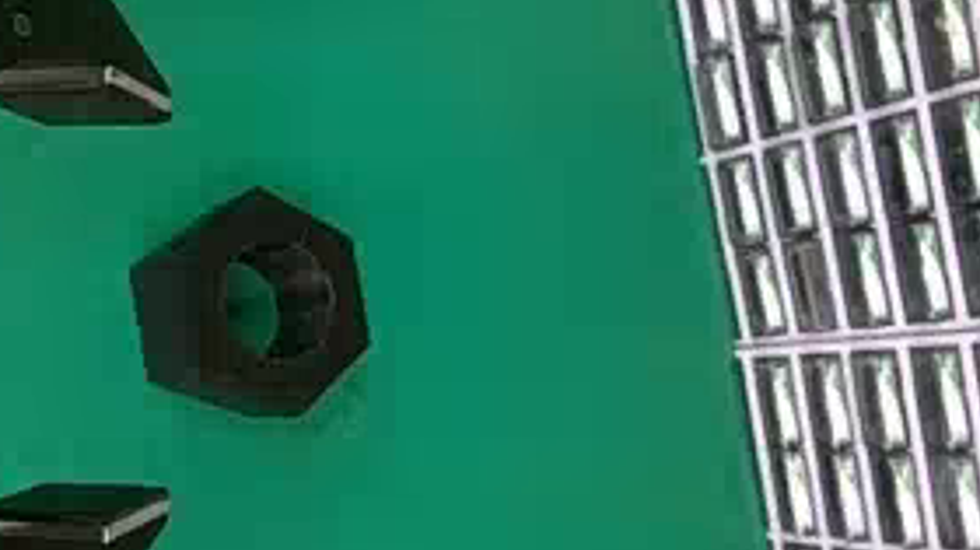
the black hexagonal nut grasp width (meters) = 0.095
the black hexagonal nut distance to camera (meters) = 0.336
